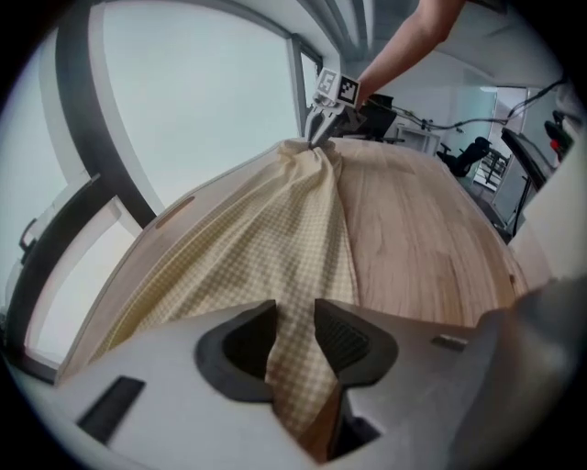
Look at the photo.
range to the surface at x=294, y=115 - 1222 millimetres
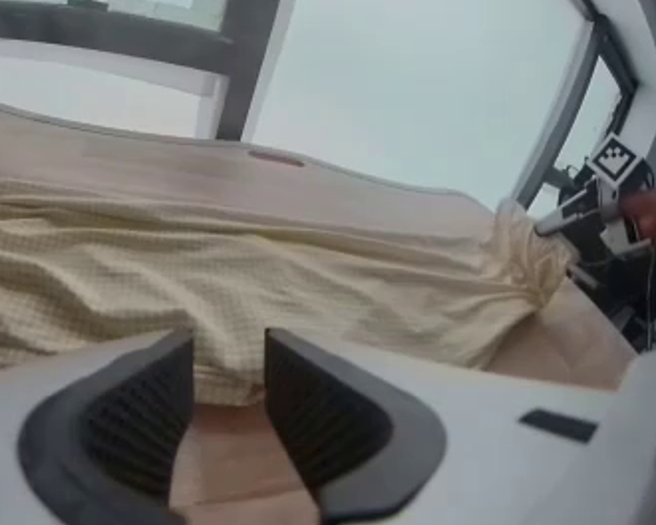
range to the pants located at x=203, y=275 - 240 millimetres
